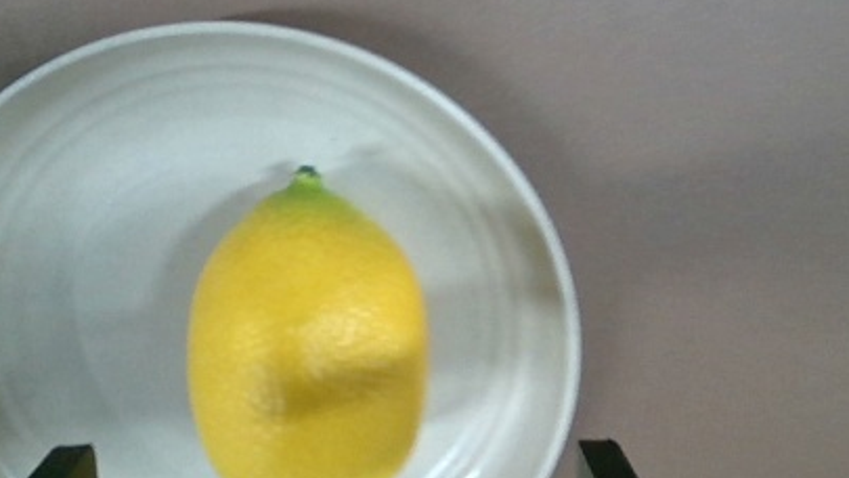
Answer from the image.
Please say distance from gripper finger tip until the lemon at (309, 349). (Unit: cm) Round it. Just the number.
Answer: 3
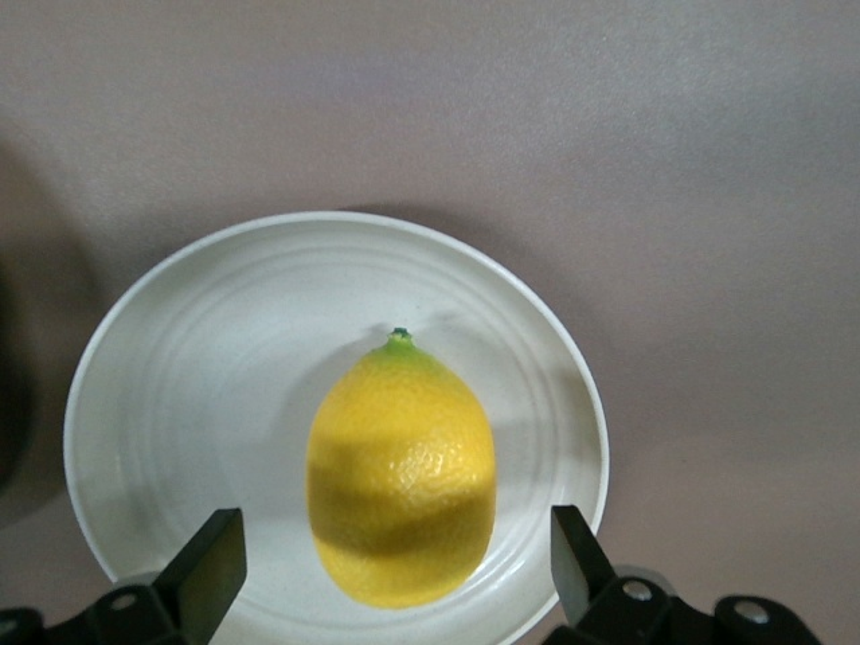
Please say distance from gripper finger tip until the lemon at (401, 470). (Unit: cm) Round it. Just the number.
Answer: 2
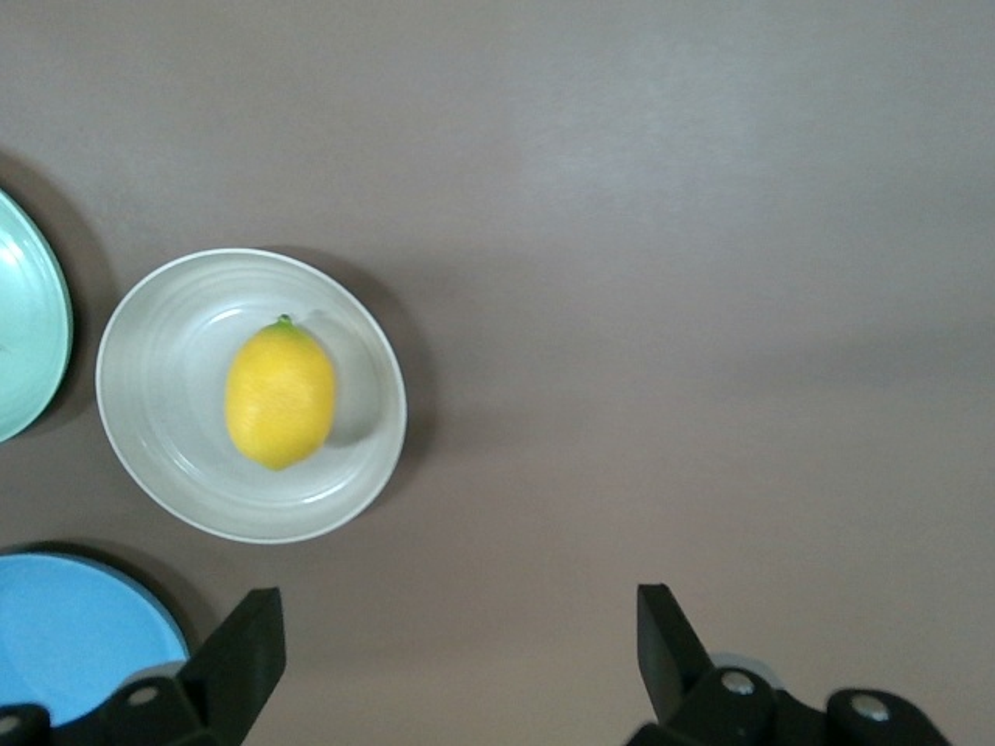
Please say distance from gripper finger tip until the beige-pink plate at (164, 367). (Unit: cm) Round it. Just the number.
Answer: 32
